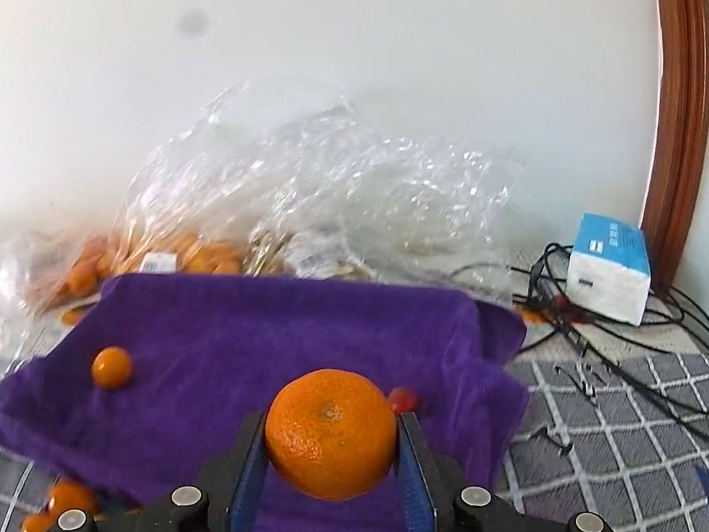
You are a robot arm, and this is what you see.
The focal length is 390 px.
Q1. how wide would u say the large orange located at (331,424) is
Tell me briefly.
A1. About 36 millimetres, judging by the image.

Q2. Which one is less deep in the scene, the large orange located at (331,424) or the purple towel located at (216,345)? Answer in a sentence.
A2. The large orange is nearer.

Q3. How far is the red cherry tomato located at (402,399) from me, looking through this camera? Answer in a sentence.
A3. It's about 233 millimetres away.

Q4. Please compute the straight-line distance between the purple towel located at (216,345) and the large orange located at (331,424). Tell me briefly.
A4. Around 234 millimetres, point to point.

